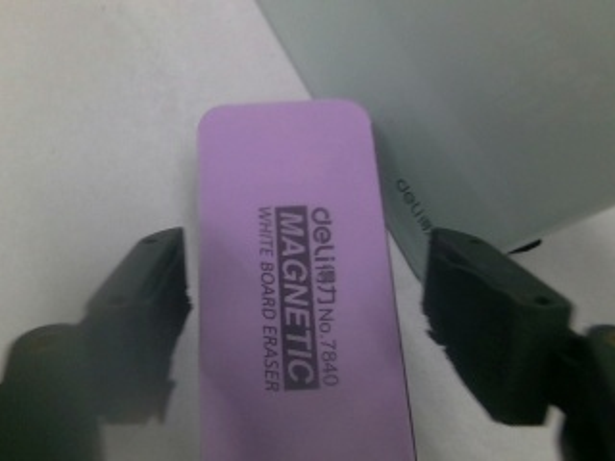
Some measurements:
If you stretched a string from the eraser located at [295, 289] straight to the board located at [517, 98], how long would it be?
Answer:
67 mm
Compute the norm of the vector from the spot at pixel [225, 166] to the spot at pixel [523, 412].
Answer:
86 mm
Using depth, how far is the spot at pixel [275, 396] from the spot at pixel [154, 296]?
Answer:
32 mm
